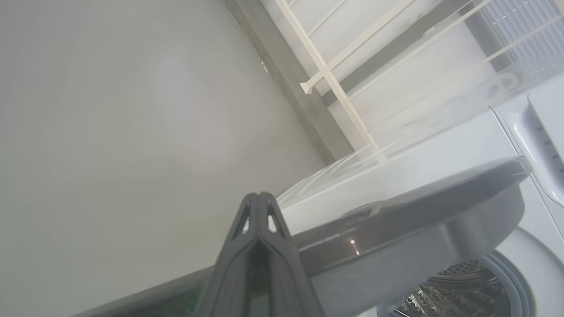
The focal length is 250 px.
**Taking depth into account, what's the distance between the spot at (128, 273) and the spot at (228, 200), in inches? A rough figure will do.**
13

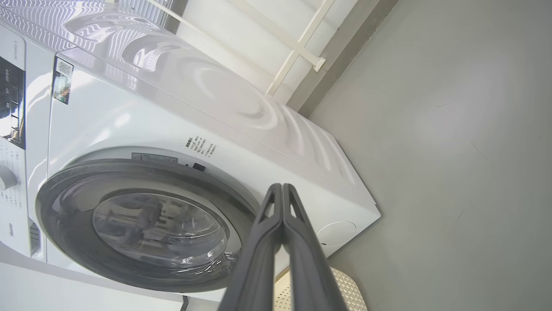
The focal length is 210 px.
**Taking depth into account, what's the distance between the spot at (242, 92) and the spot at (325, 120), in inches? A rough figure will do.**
20

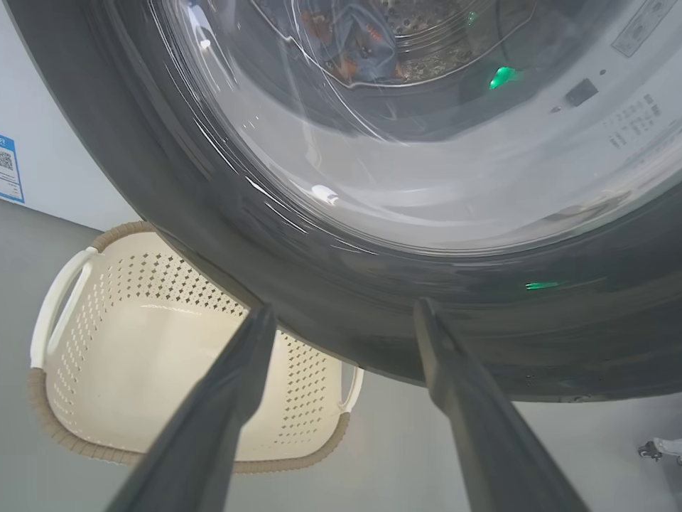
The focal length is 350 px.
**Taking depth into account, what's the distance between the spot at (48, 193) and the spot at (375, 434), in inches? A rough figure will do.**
20

